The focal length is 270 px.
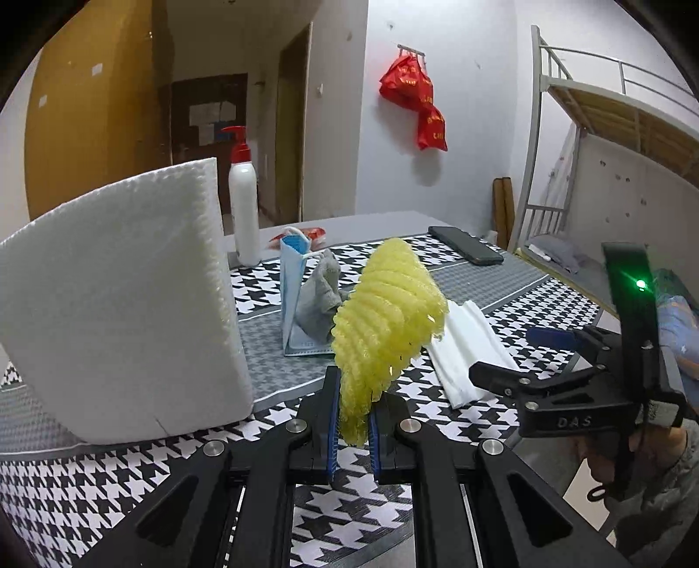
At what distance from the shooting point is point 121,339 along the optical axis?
96 millimetres

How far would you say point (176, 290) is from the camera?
10.1cm

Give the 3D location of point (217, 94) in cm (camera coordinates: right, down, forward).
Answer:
(-177.0, -277.2, 240.7)

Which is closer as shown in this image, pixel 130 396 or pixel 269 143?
pixel 130 396

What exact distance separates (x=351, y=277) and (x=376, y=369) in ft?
0.906

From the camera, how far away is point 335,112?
52.51 inches

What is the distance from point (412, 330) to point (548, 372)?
23.6 cm

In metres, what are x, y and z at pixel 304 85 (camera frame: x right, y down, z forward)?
(-0.369, -1.702, 1.560)

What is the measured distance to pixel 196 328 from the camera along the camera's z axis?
115 mm

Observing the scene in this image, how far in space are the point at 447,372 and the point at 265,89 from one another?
3.563m

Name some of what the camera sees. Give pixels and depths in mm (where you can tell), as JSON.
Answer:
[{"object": "grey cloth", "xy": [321, 301], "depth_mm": 201}, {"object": "blue face mask", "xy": [290, 288], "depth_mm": 208}, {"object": "yellow foam net sleeve", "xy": [387, 323]}, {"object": "pump bottle", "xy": [244, 209], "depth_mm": 318}, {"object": "bunk bed", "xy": [620, 118]}, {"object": "white foam block", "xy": [122, 297], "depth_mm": 88}]

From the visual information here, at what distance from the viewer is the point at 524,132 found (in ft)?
5.409

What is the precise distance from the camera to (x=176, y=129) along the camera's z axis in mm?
2384

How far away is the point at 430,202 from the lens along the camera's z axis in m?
1.673

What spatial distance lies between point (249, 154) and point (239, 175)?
0.120 ft

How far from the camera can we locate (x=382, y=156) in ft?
4.362

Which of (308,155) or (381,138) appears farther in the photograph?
(308,155)

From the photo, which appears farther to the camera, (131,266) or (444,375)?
(444,375)
